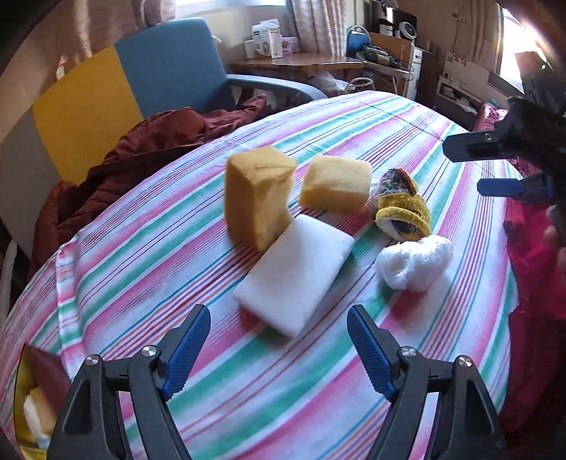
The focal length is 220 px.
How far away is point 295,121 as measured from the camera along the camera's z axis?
0.343m

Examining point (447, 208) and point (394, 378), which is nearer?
point (394, 378)

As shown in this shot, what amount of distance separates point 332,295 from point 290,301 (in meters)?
0.039

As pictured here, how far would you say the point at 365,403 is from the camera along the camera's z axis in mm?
116

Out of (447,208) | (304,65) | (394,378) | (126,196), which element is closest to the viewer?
(394,378)

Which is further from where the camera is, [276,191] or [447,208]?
[447,208]

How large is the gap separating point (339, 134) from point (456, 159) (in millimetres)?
248

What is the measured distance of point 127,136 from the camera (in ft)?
1.105

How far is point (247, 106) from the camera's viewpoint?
1.546 ft

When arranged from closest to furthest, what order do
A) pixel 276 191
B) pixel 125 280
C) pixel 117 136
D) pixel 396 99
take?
1. pixel 276 191
2. pixel 125 280
3. pixel 396 99
4. pixel 117 136

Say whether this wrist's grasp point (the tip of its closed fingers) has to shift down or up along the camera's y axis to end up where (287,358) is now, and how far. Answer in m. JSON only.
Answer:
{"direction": "down", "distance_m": 0.046}

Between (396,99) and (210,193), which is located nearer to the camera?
(210,193)

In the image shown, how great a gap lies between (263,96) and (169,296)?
21.45 inches

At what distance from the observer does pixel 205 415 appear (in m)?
0.119

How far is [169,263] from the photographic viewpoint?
198 millimetres

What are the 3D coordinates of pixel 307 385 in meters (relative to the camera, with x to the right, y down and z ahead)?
(0.020, 0.097, 0.131)

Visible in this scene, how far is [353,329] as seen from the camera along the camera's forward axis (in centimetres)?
10.4

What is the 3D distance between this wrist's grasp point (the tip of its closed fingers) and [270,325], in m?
0.030

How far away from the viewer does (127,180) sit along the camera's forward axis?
33.1 centimetres

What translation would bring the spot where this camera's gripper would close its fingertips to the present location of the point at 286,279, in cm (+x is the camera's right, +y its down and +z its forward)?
(0.6, -1.1, 3.1)

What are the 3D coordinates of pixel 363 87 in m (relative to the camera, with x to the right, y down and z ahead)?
(0.434, -0.812, 0.827)

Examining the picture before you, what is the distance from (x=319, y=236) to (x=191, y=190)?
0.176 m

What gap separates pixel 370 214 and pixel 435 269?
86mm

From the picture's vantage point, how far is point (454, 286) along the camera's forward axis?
6.15 inches

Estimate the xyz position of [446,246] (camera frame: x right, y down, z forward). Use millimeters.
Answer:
(139, -1, 141)

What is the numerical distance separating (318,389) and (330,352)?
30mm

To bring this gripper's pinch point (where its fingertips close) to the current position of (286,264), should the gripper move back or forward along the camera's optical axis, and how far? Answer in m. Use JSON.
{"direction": "forward", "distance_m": 0.039}
